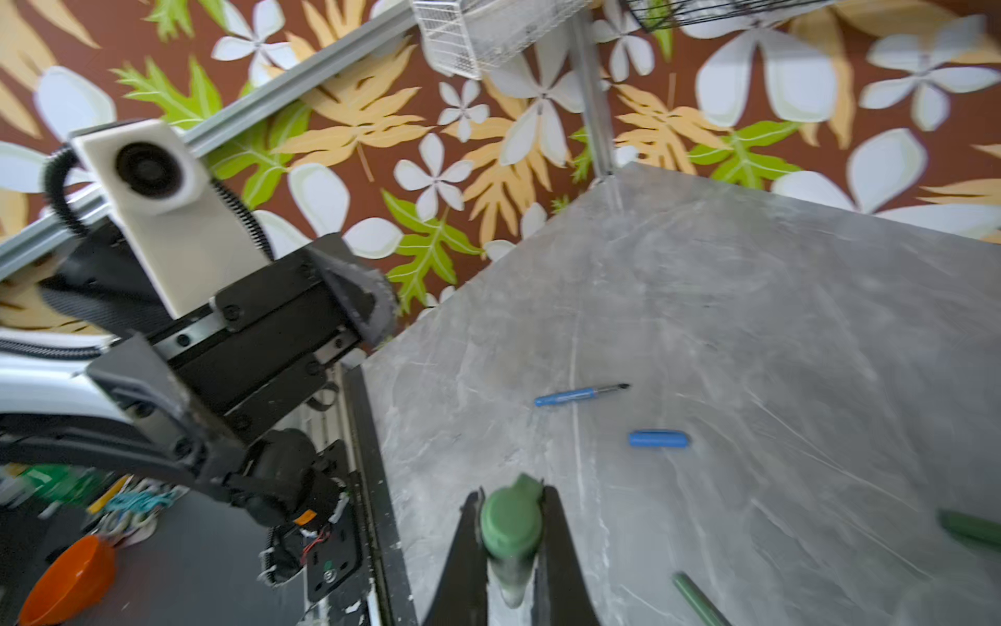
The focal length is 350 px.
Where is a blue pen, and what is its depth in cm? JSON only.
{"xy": [592, 392], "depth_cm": 43.9}
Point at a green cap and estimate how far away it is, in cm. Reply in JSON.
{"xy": [512, 514], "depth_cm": 7.4}
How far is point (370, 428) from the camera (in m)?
0.568
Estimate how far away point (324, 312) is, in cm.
20.5
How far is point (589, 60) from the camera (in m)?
0.687
